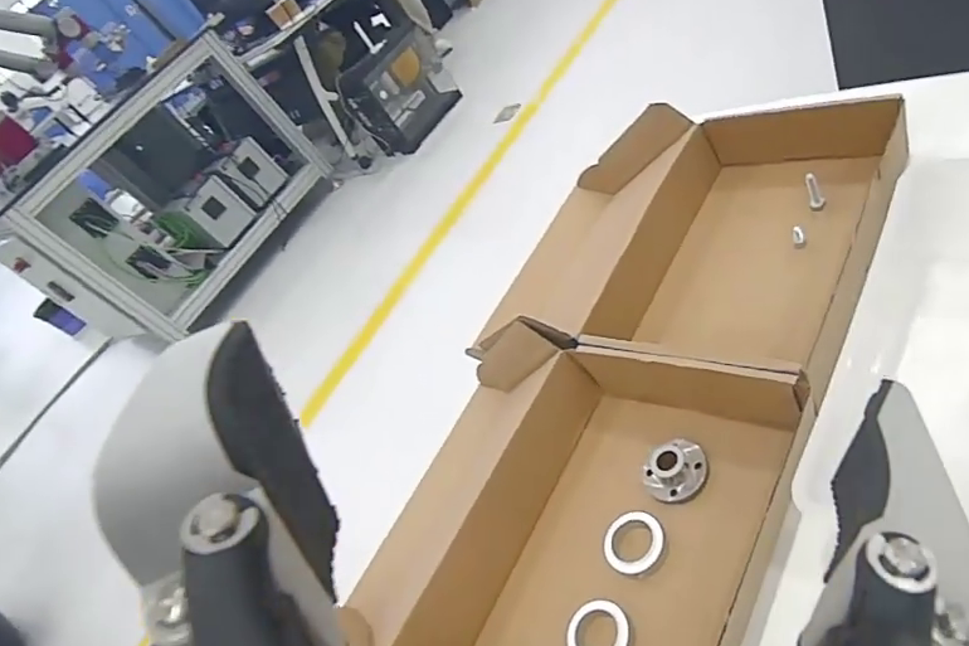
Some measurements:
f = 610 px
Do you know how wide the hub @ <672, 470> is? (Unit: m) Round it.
I'd say 0.05 meters.
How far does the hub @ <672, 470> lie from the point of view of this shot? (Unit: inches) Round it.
The hub @ <672, 470> sits about 19 inches away.
